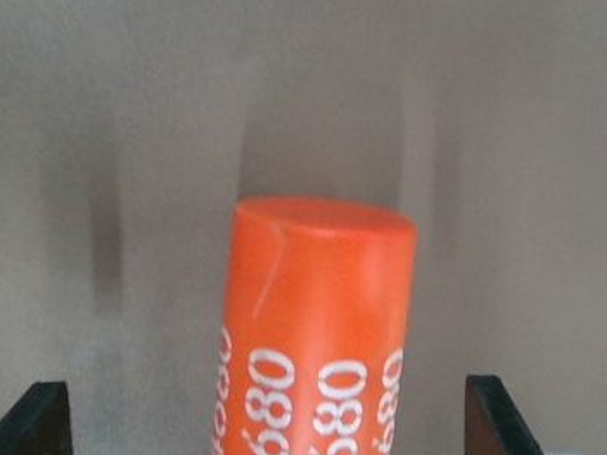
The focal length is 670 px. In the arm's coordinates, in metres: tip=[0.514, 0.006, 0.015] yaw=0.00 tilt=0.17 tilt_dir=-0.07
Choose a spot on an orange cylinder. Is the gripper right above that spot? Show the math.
Orange cylinder: at (320, 267)
Going straight down, the gripper lands at: (271, 394)
Gap right in the picture ≈ 0.011 m
Gap up in the picture ≈ 0.035 m
Picture right, in the arm's axes = (cos(yaw), sin(yaw)) = (cos(0.00), sin(0.00)) = (1.000, 0.000)
Picture up, in the arm's axes = (-sin(yaw), cos(yaw)) = (0.000, 1.000)
Move = gap right × picture right + gap up × picture up = 0.011 × (1.000, 0.000) + 0.035 × (0.000, 1.000) = (0.011, 0.035) m
New position = tip + move = (0.514, 0.006) + (0.011, 0.035) = (0.525, 0.041) m
Length of the move = √(0.011² + 0.035²) = 0.037 m
Lined up (within 0.02 m)? 0.037 ≥ 0.02, so no
